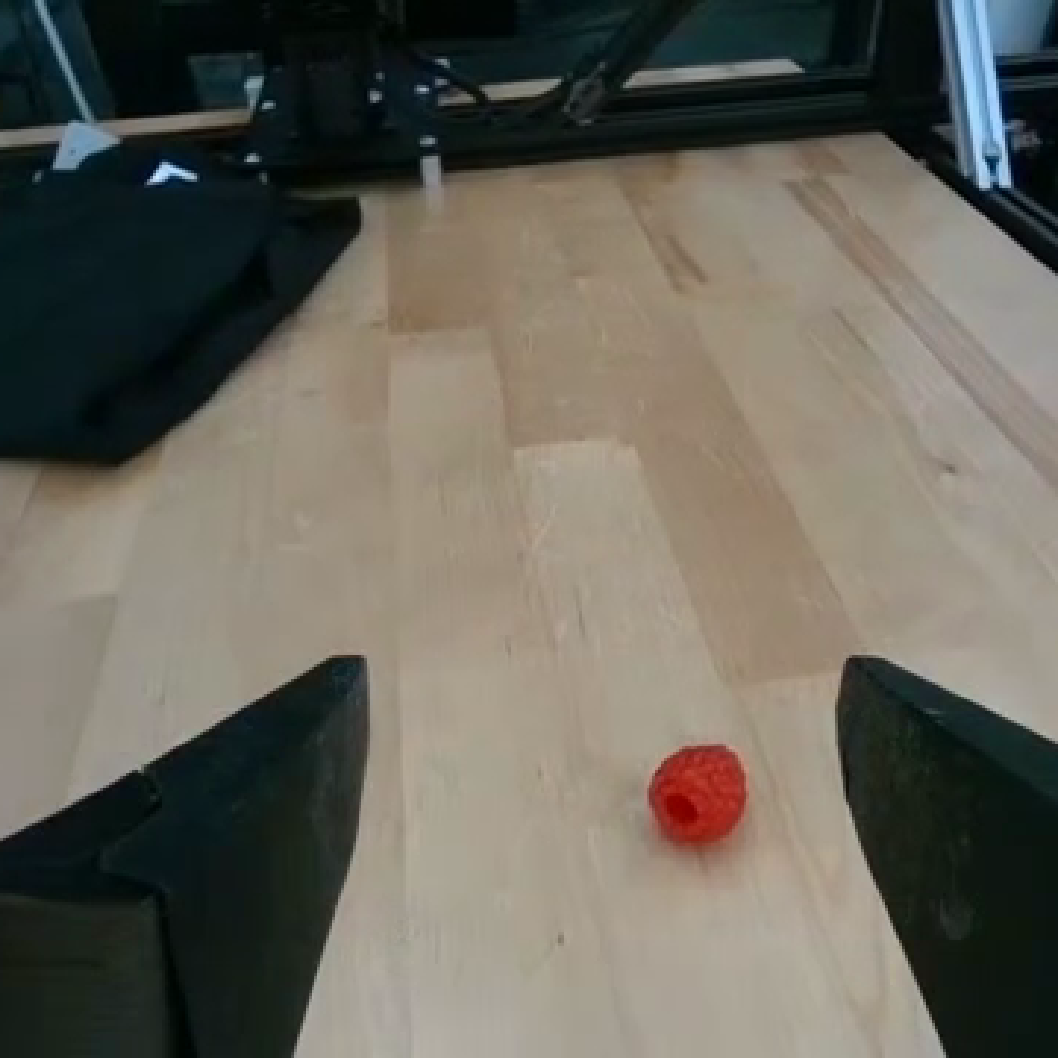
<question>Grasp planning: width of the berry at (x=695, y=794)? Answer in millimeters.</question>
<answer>23 millimeters</answer>
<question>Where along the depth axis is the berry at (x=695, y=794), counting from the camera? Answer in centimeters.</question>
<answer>23.1 centimeters</answer>
